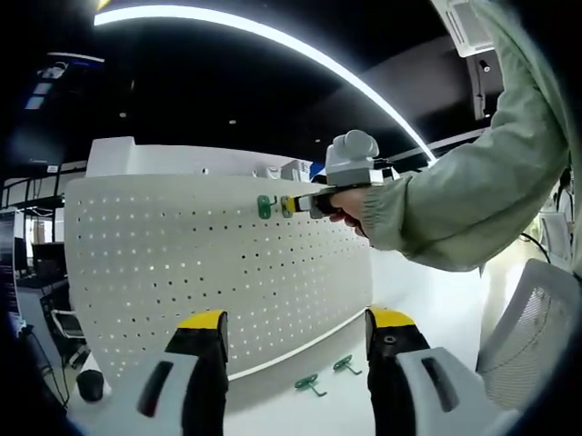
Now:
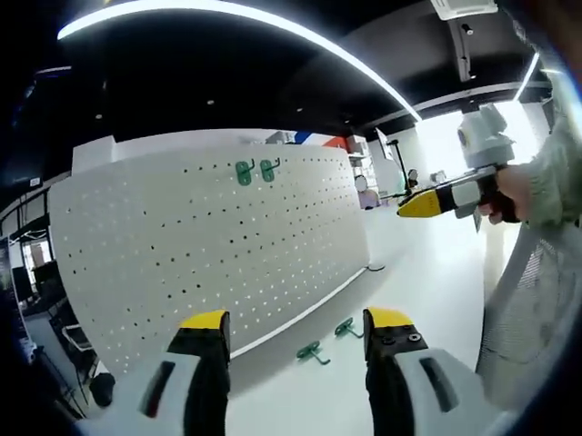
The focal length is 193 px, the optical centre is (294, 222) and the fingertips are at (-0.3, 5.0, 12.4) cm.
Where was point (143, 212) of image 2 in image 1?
[160, 230]
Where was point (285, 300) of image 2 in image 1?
[289, 332]
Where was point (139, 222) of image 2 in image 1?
[155, 239]
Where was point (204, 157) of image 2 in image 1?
[224, 184]
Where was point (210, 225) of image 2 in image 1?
[221, 251]
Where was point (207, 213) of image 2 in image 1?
[220, 239]
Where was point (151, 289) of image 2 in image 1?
[158, 305]
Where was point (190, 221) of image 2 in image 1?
[204, 245]
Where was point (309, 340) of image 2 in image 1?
[307, 373]
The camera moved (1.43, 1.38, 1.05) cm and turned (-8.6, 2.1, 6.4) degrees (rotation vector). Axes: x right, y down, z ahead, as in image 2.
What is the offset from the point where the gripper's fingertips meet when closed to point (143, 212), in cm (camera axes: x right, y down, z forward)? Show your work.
Match in image 1: (160, 230)
Lens distortion: too large to triangulate
Depth by eye ~ 21.5 cm
Right of the camera ~ -21.9 cm
Down from the camera ~ -1.5 cm
Offset = (right, down, depth) - fingertips = (-21.9, -1.5, 21.5) - (-0.3, 5.0, 12.4) = (-21.6, -6.5, 9.1) cm
Would the fingertips close on that exact spot? no
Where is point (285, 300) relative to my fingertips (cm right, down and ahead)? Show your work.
Match in image 1: (289, 332)
Lens distortion: too large to triangulate
Depth by eye ~ 36.1 cm
Right of the camera ~ -1.8 cm
Down from the camera ~ 15.5 cm
Offset = (right, down, depth) - fingertips = (-1.8, 15.5, 36.1) - (-0.3, 5.0, 12.4) = (-1.5, 10.5, 23.7) cm
Would the fingertips close on that exact spot? no
